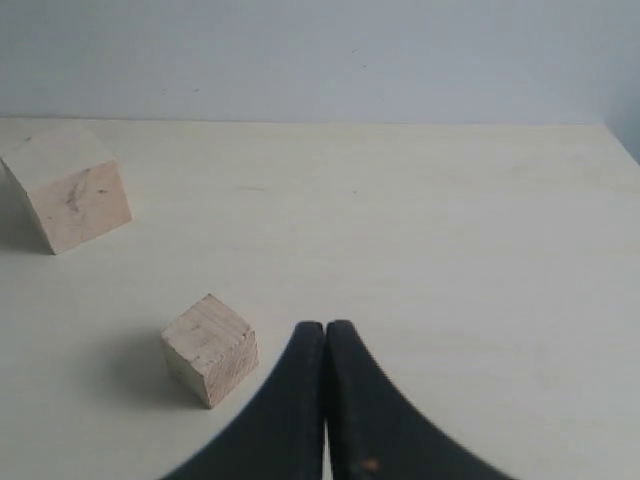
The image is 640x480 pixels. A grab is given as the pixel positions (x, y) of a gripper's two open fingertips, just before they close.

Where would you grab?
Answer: [[180, 397], [258, 333]]

